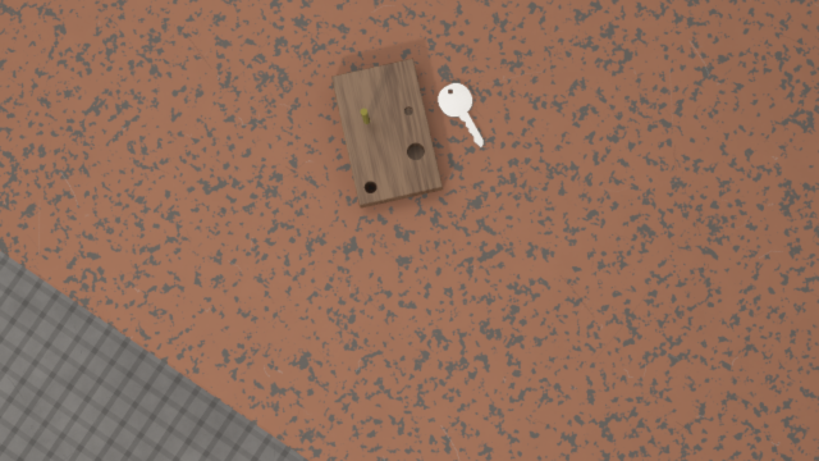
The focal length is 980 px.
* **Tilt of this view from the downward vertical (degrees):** 6
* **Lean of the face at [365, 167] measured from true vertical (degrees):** 90
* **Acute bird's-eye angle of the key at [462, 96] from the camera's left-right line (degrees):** 61
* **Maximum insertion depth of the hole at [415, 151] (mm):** 11
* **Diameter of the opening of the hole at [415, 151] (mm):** 12
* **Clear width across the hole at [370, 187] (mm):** 9
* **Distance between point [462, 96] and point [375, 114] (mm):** 63
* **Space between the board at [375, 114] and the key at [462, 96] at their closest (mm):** 11
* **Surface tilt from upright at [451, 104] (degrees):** 90
